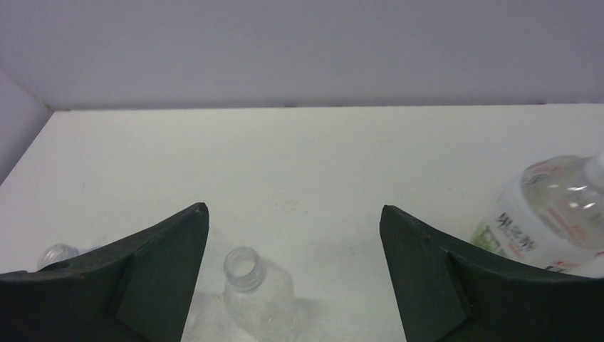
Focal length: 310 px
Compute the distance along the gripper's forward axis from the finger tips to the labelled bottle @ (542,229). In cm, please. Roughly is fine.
4
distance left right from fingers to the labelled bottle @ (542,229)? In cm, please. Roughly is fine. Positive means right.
+20
